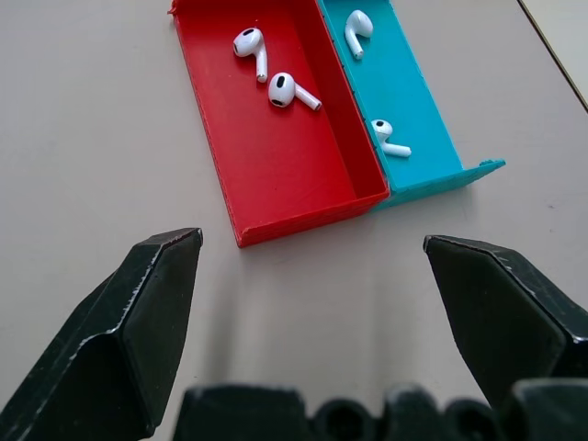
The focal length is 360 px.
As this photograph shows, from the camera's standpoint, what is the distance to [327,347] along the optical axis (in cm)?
17.7

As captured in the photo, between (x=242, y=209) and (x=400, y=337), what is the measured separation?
0.10 meters

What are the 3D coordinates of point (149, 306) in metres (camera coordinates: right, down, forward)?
(-0.025, 0.016, 0.065)

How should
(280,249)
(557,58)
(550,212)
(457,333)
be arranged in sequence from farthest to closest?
(557,58)
(550,212)
(280,249)
(457,333)

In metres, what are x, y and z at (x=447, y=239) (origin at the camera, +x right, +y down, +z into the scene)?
(0.041, 0.005, 0.094)

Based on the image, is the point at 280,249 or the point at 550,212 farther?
the point at 550,212

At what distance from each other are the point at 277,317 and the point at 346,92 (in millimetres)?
120

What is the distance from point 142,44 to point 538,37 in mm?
291

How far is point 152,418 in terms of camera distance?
65mm

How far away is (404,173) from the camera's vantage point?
208 mm

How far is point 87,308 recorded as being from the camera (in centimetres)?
6.0

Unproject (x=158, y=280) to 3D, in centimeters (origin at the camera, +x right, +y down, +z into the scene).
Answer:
(-2.5, 1.2, 6.9)

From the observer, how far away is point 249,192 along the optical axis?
18.9cm

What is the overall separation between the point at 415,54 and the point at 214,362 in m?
0.23

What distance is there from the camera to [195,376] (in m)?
0.16

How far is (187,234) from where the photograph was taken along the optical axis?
0.296ft

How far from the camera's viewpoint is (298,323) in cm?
17.7

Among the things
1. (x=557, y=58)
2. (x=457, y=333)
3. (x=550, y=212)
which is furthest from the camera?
(x=557, y=58)

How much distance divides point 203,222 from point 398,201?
0.339 feet

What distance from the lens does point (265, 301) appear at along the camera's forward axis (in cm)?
17.7

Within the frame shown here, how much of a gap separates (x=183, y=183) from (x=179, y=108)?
0.04 metres

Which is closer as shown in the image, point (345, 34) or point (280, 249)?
point (280, 249)
